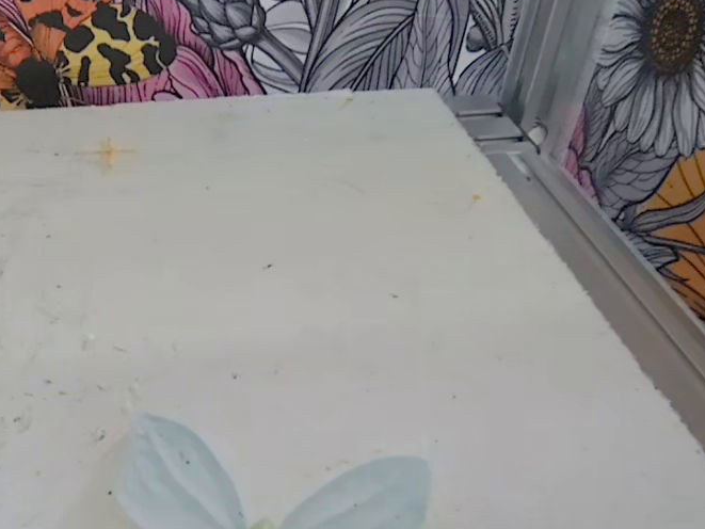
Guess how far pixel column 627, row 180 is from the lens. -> In this image, the depth of pixel column 627, row 180 is roughly 45.5 cm.
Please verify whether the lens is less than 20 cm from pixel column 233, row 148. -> nope
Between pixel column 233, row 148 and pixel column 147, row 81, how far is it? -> From pixel column 147, row 81 to pixel column 233, row 148 it is 8.8 cm.
